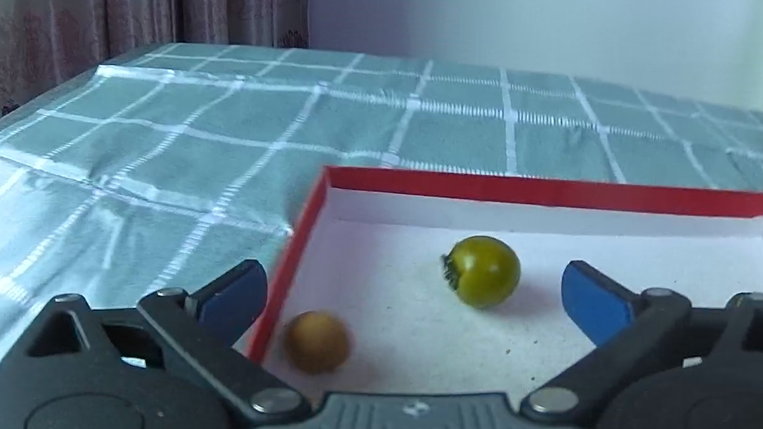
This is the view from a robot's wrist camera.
Input: Jaw opening for the green tomato? A rough figure will do.
Output: roughly 3 centimeters
Input: If you stretched a string from the green tomato at x=483, y=270 straight to the small brown round fruit at x=316, y=342, how long would it be? A rough figure will do.
Output: roughly 8 centimeters
Input: I'm trying to figure out if the red-rimmed white tray or the green checked cloth is closer to the camera. Which?
Output: the red-rimmed white tray
Input: What's the z-distance of the small brown round fruit from the camera? A rough figure will do.
Output: roughly 17 centimeters
Input: Estimate the camera's range to the green tomato. A rough figure will do.
Output: roughly 20 centimeters
